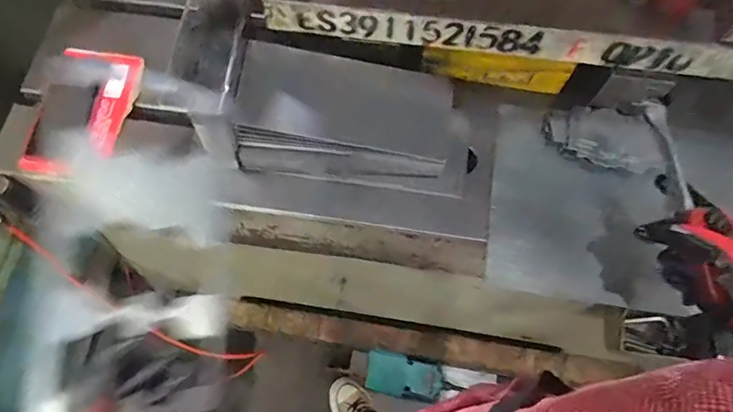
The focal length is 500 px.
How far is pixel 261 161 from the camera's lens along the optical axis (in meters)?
0.644

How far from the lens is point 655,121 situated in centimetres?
57.4

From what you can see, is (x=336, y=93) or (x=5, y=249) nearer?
(x=336, y=93)

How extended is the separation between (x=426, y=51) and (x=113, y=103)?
0.428 m

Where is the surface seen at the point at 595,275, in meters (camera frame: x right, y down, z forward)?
(0.278, 0.086, 0.630)

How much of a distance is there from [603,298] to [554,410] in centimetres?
38.3

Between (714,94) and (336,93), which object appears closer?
(336,93)

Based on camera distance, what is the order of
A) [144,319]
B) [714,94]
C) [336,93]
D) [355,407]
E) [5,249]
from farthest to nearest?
[355,407]
[5,249]
[714,94]
[336,93]
[144,319]

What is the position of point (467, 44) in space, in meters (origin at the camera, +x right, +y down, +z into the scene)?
(0.123, -0.198, 0.640)

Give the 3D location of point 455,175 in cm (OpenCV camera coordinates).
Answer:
(11.3, -3.9, 65.6)

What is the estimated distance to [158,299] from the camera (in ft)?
1.154

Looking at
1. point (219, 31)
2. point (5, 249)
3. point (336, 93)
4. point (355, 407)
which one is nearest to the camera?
point (219, 31)

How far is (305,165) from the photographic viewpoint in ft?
2.119

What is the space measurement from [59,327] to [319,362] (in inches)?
26.02

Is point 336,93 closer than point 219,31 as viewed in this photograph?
No

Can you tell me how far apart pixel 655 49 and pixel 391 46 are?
12.03 inches

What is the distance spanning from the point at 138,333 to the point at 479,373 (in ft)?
3.768

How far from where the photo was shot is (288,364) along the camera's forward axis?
1369 mm

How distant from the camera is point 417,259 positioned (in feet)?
2.357

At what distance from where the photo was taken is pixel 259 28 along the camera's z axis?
0.647 meters

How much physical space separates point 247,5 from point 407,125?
0.825ft

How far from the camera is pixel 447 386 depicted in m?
1.324

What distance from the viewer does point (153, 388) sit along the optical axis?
0.337 meters
